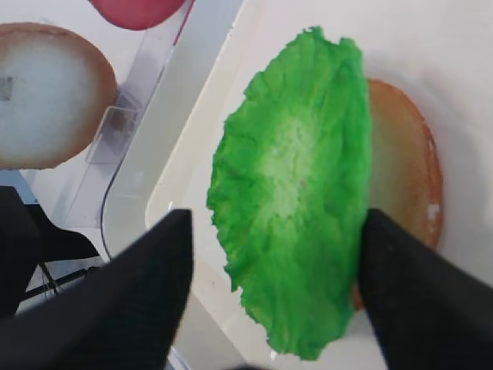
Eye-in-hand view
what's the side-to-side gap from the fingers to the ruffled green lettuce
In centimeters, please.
Right 0.7 cm.
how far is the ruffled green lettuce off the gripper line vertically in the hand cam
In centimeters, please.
Up 1.1 cm.
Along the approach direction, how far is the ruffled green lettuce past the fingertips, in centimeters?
1.4 cm.
